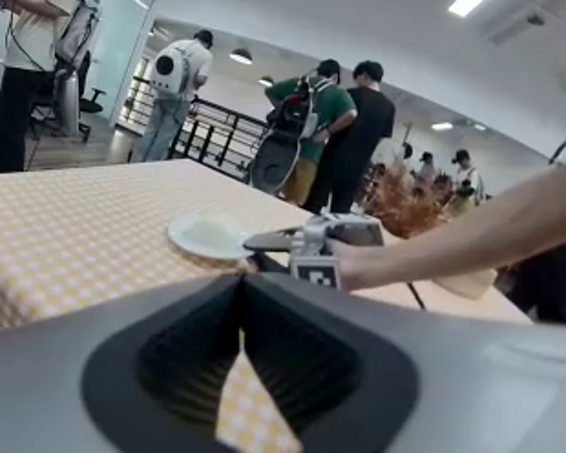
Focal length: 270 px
**Find the table and give the pixel. It may not be in the frame, in which case answer absent.**
(x=35, y=218)

**What distance is the plate from the camera at in m? It may not be in the frame, in which case answer absent.**
Approximately 0.50 m

**Check if the spot at pixel (x=435, y=289) is closer to camera than the spot at pixel (x=293, y=42). (Y/N)**
Y

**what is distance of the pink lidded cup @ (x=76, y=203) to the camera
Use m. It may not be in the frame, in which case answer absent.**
absent

**How far off is the spot at pixel (x=420, y=31) from whoever took this picture in m?**
Approximately 3.17 m

